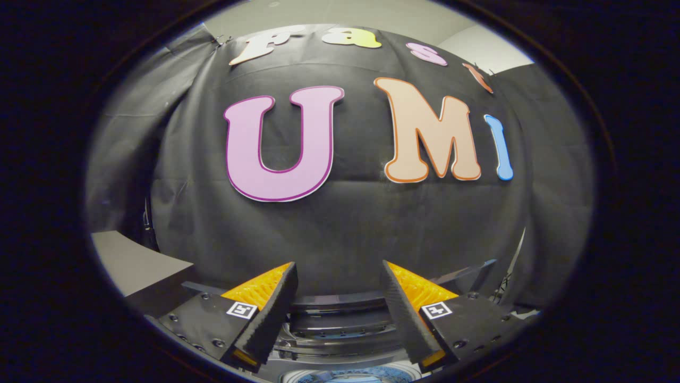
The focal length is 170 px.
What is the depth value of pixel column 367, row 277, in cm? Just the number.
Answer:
36.7
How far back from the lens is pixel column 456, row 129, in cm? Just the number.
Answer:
37.7
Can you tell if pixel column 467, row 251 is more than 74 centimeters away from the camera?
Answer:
No.
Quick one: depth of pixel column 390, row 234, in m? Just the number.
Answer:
0.367
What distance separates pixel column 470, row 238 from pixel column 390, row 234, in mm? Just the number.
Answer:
268
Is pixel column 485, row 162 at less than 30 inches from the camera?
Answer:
Yes.
